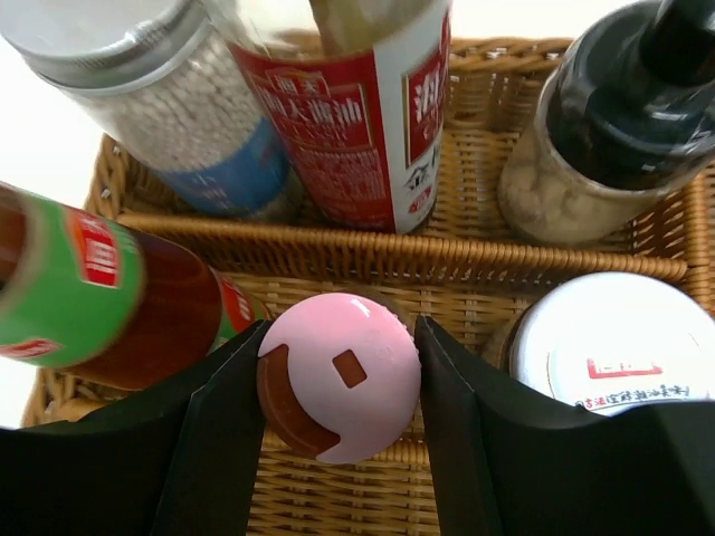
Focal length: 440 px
Work out how far the pink-capped bottle at (x=335, y=386) is from the camera's viewpoint.
(A) 11.4 cm
(B) 19.3 cm
Answer:
A
Work out how far the white-lidded jar at (x=620, y=341) is from the camera's viewpoint.
(A) 5.9 cm
(B) 27.9 cm
(C) 2.7 cm
(D) 12.9 cm
Answer:
D
Work out how far the wicker tray at (x=469, y=261) is from the camera's viewpoint.
(A) 19.2 cm
(B) 10.4 cm
Answer:
A
Work out how far the yellow-capped red sauce bottle at (x=101, y=292) is from the camera's viewpoint.
(A) 10.3 cm
(B) 16.6 cm
(C) 6.3 cm
(D) 26.9 cm
Answer:
A
